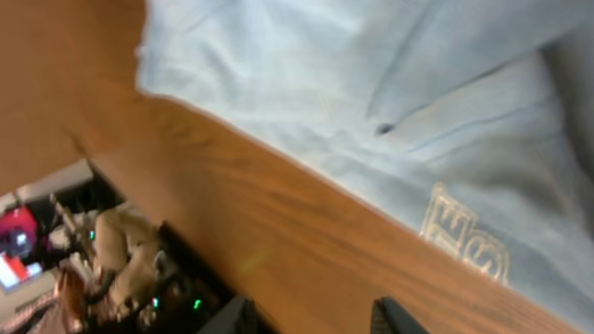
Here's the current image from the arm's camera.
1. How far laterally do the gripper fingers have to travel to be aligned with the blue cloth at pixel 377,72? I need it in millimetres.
Probably 25 millimetres to the right.
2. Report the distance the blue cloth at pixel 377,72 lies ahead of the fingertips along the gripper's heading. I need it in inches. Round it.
3 inches forward.
